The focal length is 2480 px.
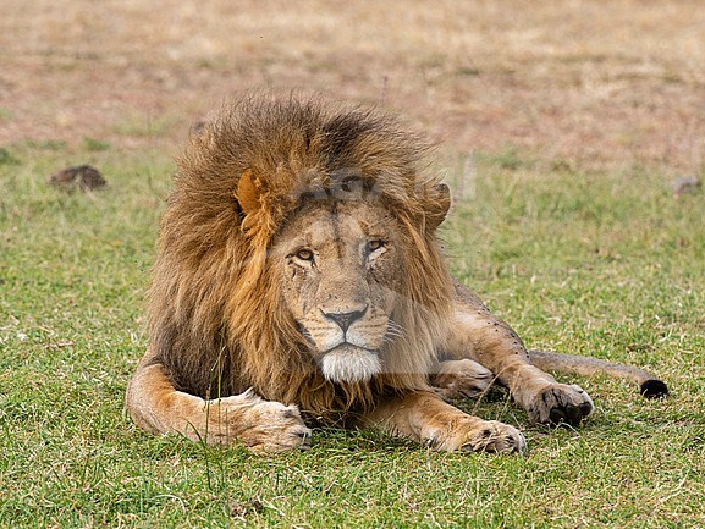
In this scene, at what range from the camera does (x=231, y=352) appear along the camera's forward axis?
25.9ft

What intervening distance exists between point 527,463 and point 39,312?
470 centimetres

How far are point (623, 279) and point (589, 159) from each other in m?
7.35

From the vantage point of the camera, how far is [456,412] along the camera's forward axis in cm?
791

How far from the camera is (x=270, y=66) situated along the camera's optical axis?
28.4 m

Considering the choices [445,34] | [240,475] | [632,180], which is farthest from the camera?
[445,34]

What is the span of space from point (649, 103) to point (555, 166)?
18.4ft

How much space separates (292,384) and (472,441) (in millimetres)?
601

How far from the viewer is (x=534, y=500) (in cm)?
685

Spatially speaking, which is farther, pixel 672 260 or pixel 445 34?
pixel 445 34

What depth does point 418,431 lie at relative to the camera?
25.7 feet

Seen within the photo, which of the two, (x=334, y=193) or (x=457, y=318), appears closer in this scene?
(x=334, y=193)

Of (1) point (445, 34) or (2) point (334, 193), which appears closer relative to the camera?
(2) point (334, 193)

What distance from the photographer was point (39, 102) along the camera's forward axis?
24.5m

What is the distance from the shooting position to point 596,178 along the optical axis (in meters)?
18.8

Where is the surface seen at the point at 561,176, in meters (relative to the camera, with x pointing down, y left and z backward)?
(-0.67, -1.59, -18.84)

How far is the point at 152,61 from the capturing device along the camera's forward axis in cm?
2877

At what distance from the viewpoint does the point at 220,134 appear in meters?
8.03

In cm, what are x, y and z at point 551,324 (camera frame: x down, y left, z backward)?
(28, -93, -1162)

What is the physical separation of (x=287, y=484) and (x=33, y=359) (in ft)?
10.3

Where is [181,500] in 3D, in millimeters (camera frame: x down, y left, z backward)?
(641, 465, -6739)

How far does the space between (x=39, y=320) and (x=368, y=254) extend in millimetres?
4082

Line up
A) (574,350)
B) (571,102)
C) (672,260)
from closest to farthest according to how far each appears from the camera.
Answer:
(574,350), (672,260), (571,102)
